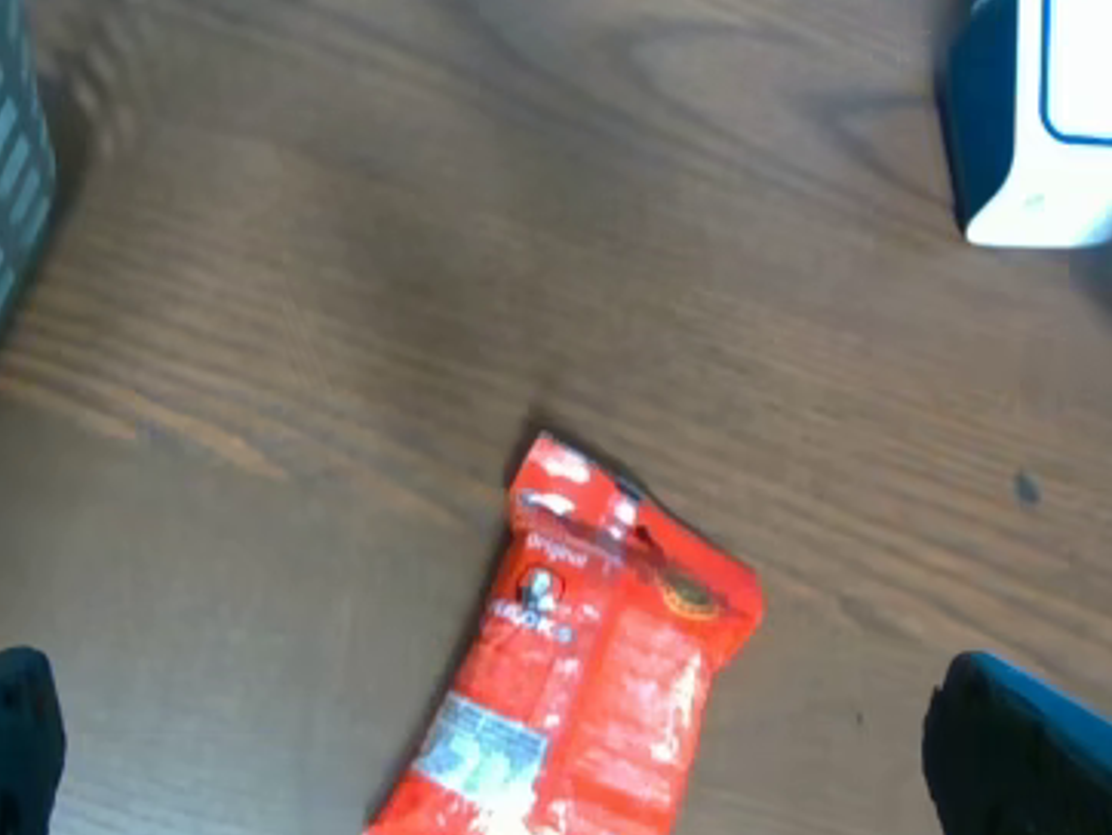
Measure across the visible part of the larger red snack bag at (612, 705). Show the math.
Actual size ~ 9.3 cm
Edges: (470, 646), (697, 741)
Apparent size = sqrt((697 - 470)**2 + (741 - 646)**2) = 246 px
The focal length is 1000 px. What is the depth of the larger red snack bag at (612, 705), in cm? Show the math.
Distance = focal length * actual size / apparent size = 1000 * 9.3 / 246 = 37.8 cm
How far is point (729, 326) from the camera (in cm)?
46.5
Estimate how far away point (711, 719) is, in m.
0.41
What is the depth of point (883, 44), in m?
0.53
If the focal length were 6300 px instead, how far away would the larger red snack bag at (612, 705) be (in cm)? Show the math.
Distance = focal length * actual size / apparent size = 6300 * 9.3 / 246 = 238.2 cm
